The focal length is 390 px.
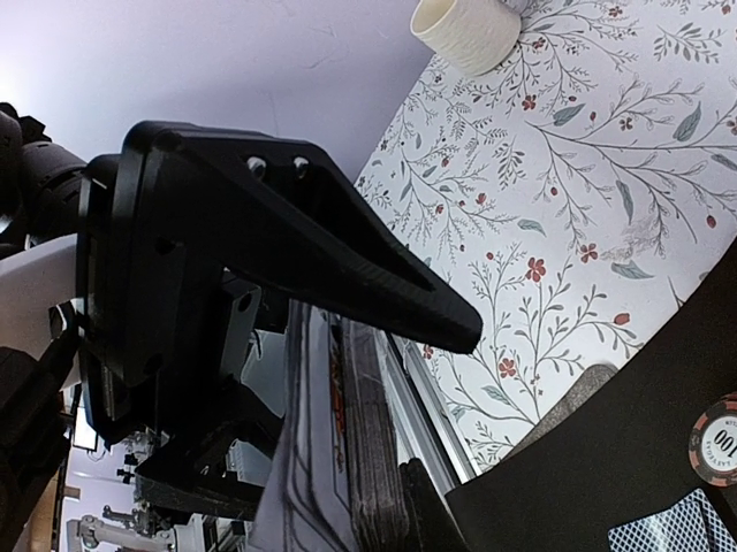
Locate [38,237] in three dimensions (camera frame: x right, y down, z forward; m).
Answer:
(-0.120, -0.013, 0.106)

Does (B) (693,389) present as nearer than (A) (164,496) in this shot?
No

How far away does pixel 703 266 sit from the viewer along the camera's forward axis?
0.171m

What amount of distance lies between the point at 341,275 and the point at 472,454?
0.261 metres

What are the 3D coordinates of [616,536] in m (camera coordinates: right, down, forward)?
(0.141, 0.151, 0.159)

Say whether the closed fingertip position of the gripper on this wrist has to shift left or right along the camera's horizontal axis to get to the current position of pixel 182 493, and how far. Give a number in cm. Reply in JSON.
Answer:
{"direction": "left", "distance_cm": 6.4}

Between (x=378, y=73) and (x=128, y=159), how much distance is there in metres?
0.561

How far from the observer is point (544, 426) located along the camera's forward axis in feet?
0.773

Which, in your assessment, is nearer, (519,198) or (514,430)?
(514,430)

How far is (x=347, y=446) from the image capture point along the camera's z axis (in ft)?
0.244

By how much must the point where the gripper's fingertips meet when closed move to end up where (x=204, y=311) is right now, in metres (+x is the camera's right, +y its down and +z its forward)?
(-0.059, -0.040, 0.033)

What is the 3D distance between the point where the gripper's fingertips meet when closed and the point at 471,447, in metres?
0.220

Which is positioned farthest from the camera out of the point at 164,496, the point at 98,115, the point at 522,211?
the point at 98,115

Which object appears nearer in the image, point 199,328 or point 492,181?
point 199,328

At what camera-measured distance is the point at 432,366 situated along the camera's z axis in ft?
1.137

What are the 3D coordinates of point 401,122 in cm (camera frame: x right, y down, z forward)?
(4.2, -20.9, 51.4)

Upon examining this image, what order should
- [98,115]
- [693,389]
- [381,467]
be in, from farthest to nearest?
1. [98,115]
2. [693,389]
3. [381,467]

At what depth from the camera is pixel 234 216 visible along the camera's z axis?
0.235 feet

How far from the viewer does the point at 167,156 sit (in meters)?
0.068

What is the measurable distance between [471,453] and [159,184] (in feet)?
0.952

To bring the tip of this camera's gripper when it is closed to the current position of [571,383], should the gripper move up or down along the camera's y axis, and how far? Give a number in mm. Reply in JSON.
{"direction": "down", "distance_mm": 20}

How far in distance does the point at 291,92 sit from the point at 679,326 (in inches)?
21.83

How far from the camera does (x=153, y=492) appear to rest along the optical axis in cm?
10.8

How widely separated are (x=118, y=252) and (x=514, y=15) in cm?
43.6

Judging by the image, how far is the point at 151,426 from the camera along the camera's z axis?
12.2 cm

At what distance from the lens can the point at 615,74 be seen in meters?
0.245

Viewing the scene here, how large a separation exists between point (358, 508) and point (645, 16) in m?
0.380
